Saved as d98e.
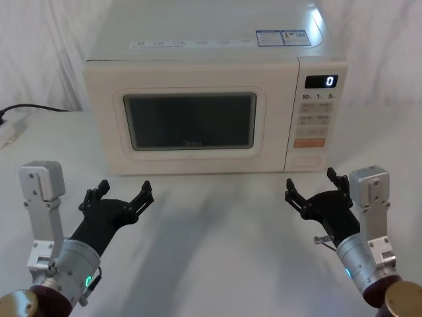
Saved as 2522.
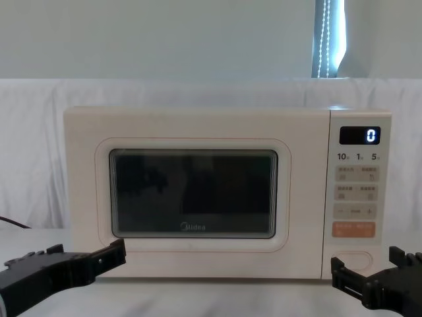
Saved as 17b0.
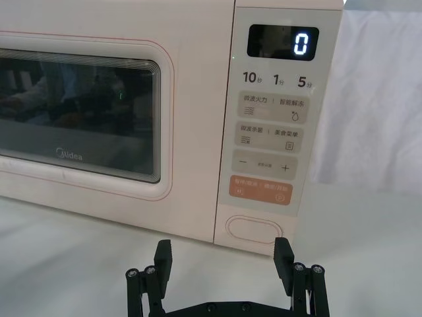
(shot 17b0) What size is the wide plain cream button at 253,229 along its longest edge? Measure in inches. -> 2.2
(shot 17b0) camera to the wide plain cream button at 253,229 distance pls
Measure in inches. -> 10.3
